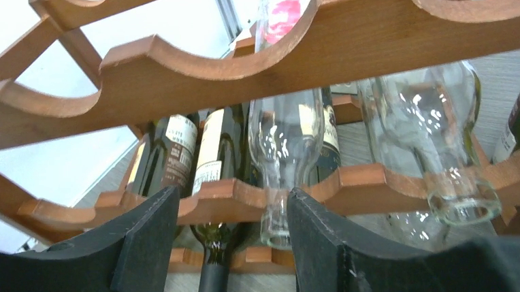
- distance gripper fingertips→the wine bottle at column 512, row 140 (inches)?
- 9.8in
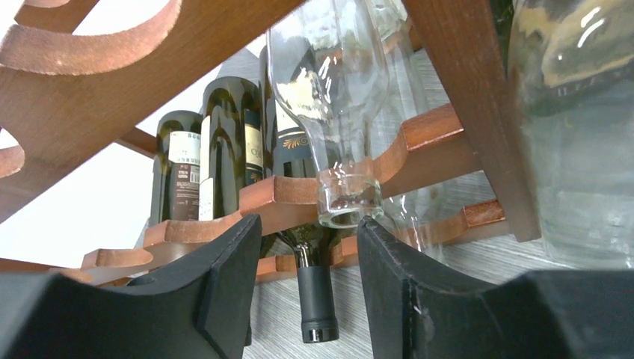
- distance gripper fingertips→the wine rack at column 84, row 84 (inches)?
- 3.8in
